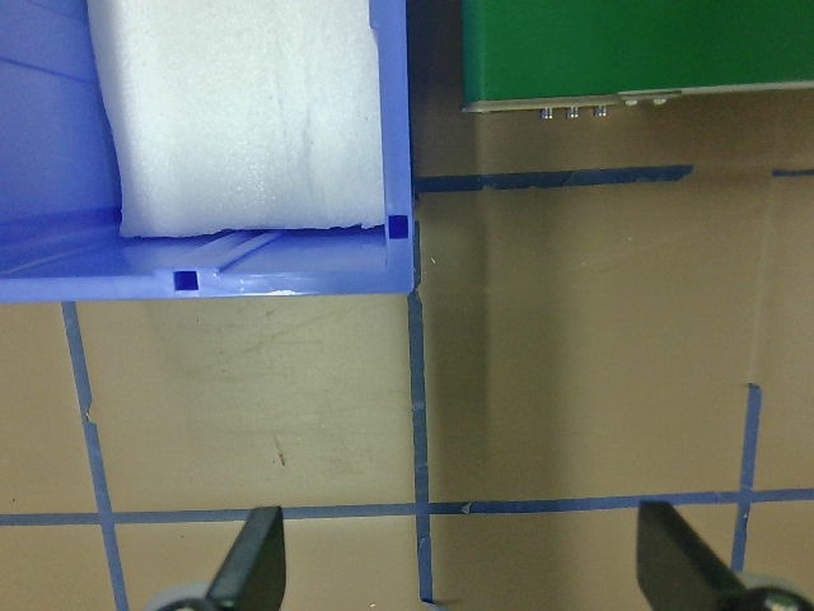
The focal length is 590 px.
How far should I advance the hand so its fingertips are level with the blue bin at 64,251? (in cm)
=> 16.1 centimetres.
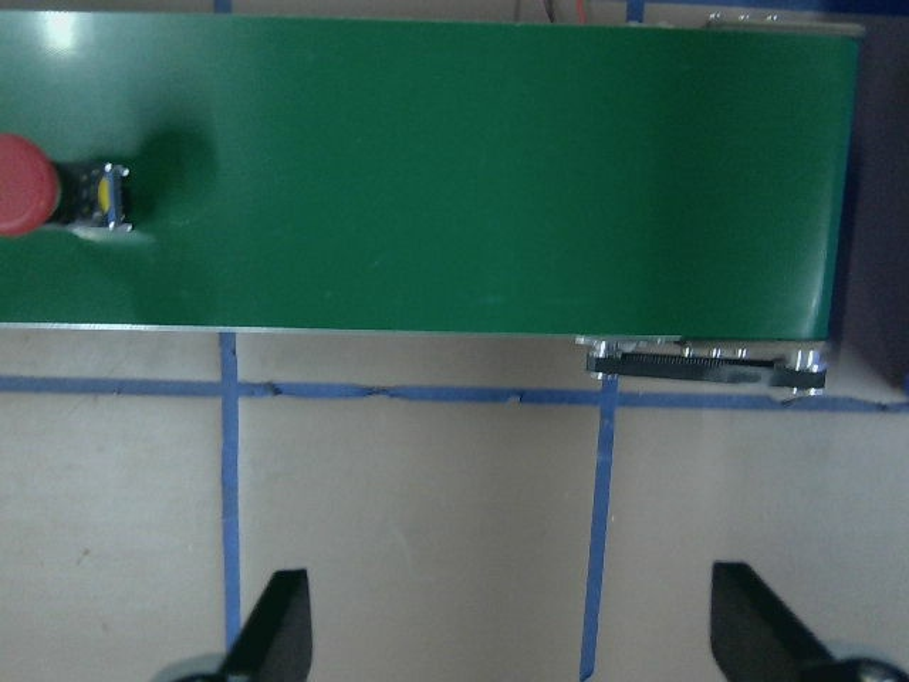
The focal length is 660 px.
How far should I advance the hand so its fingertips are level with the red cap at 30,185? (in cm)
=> 12.4 centimetres.
